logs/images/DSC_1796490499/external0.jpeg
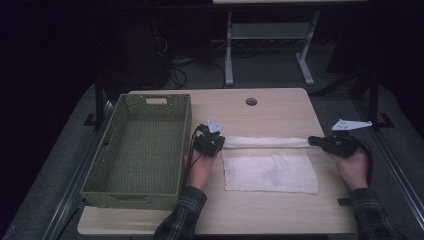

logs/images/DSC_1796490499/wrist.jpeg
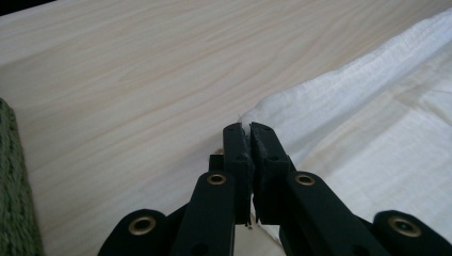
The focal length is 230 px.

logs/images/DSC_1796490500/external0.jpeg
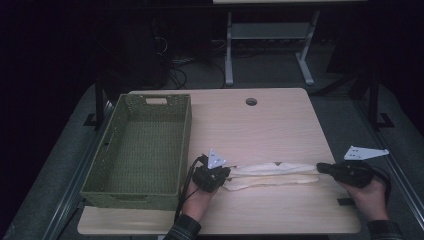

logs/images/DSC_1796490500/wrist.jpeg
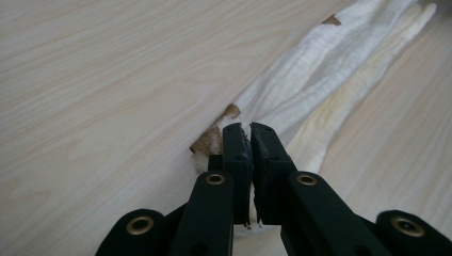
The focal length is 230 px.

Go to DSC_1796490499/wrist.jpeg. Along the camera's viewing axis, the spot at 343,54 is 0.239 m out.
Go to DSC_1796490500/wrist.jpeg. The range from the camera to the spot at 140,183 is 0.148 m.
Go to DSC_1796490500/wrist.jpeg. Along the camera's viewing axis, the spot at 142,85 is 0.189 m out.
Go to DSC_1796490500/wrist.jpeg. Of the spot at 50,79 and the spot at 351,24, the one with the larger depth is the spot at 351,24.
